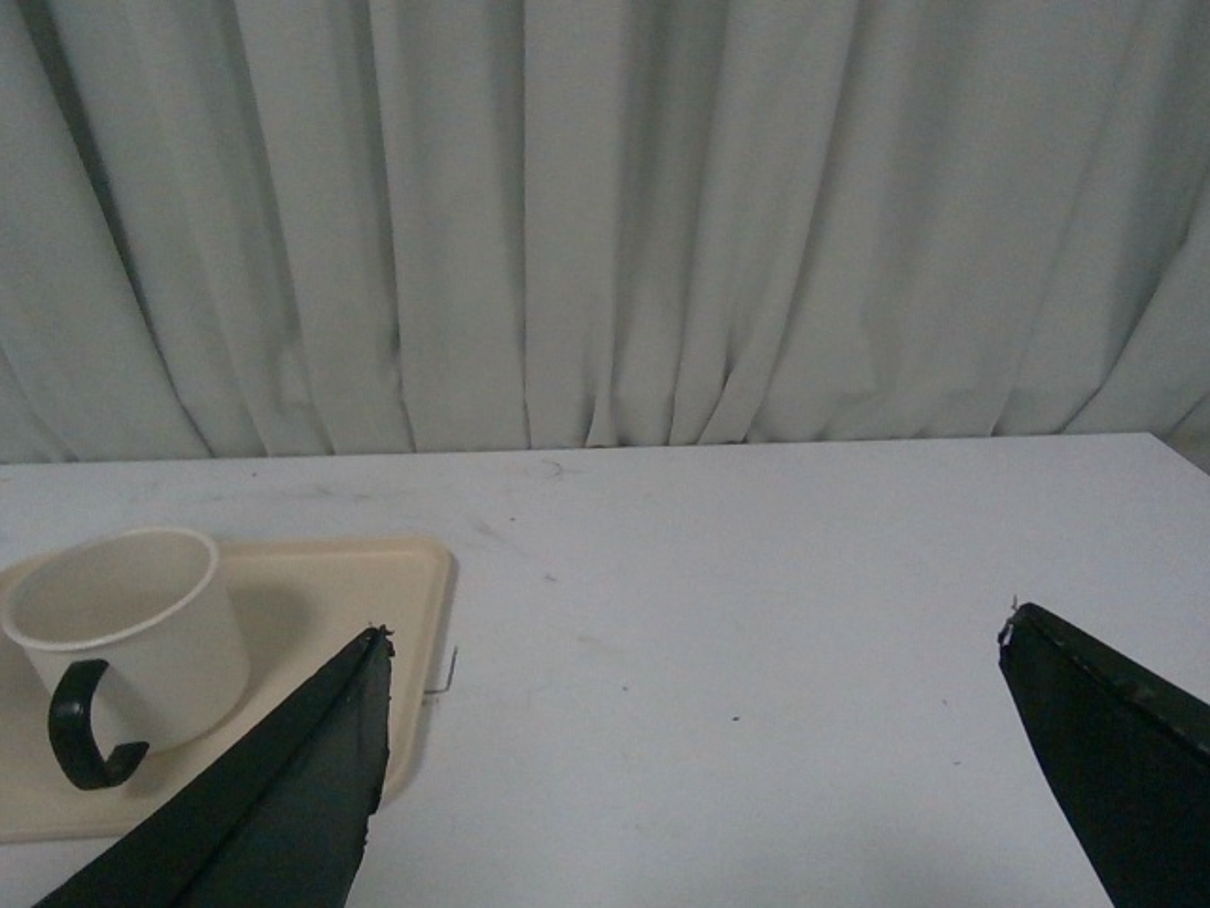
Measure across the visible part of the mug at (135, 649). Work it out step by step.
Real span ≈ 11.8 cm
Opposite edges: (92, 542), (174, 745)
Span in the image = √((174 − 92)² + (745 − 542)²) = 219 px
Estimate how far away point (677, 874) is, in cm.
34.4
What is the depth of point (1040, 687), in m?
0.09
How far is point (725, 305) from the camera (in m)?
0.58
